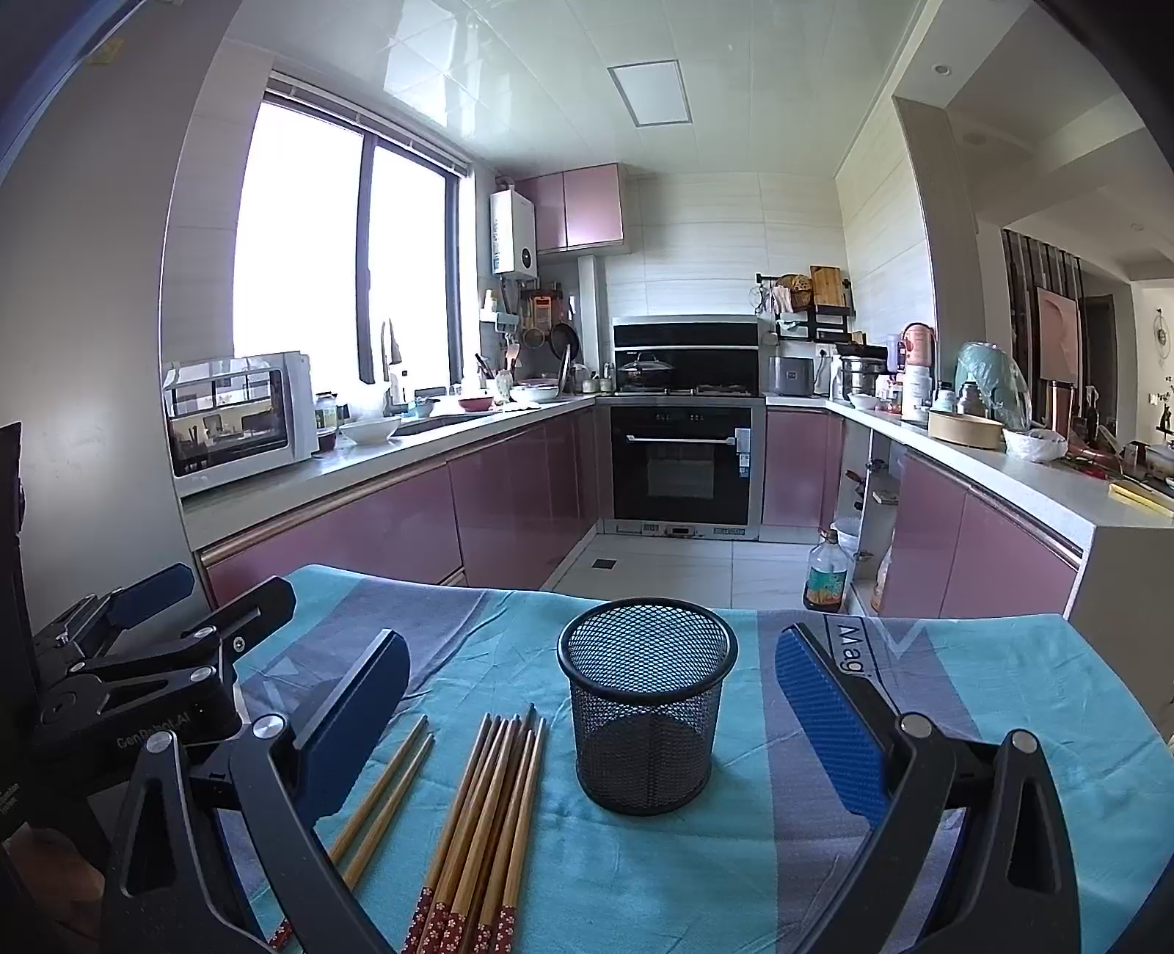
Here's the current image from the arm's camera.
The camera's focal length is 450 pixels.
If this photo were printed on clear film and viewed from the front, would the oven at pixel (687, 459) be on the left or right of the wooden chopstick at pixel (486, 723)? Right
Scanning the photo from right to left, which object comes up first: the oven at pixel (687, 459) or the wooden chopstick at pixel (486, 723)? The oven
